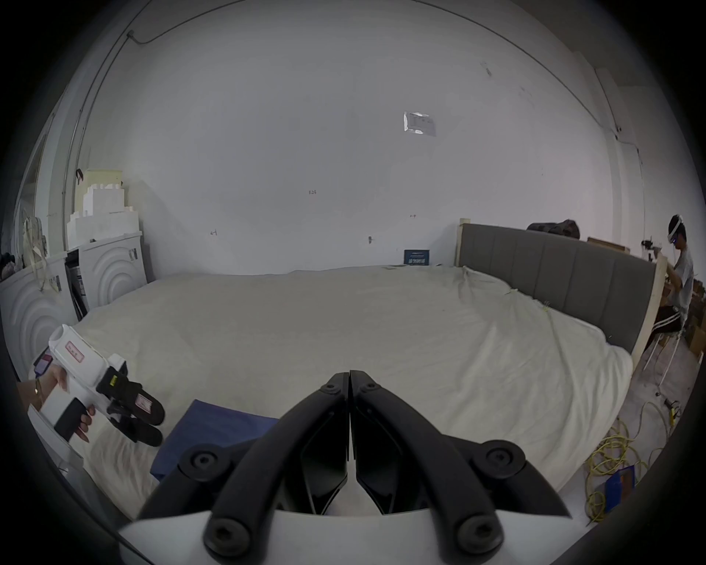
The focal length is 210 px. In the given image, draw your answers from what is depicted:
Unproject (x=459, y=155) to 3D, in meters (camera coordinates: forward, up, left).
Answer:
(1.120, 0.859, -0.714)

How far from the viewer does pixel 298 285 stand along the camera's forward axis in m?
0.903

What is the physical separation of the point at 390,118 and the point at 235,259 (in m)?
1.295

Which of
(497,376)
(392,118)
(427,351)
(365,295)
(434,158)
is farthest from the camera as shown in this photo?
(434,158)

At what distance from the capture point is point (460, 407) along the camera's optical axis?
291 mm

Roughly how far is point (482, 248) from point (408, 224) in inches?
18.37

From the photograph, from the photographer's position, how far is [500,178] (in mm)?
1191

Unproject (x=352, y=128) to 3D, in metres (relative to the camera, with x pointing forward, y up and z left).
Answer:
(1.017, 0.906, 0.003)

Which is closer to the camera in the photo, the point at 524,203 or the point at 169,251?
the point at 169,251

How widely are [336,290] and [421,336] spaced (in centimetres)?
42.2

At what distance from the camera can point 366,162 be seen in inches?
42.90

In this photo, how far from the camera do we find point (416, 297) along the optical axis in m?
0.751

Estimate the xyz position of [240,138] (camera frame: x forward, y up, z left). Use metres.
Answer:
(0.943, 0.873, 0.682)

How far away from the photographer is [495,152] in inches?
44.32

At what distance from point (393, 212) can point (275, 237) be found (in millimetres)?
720

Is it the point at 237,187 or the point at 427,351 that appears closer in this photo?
the point at 427,351

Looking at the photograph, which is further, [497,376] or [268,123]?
[268,123]

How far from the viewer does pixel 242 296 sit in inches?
30.33

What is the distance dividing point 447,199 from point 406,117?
23.72 inches

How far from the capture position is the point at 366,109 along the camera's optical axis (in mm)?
984

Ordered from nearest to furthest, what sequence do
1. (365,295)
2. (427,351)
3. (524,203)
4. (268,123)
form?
1. (427,351)
2. (365,295)
3. (268,123)
4. (524,203)

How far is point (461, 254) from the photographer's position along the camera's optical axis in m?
1.176

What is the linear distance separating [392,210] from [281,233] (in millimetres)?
669
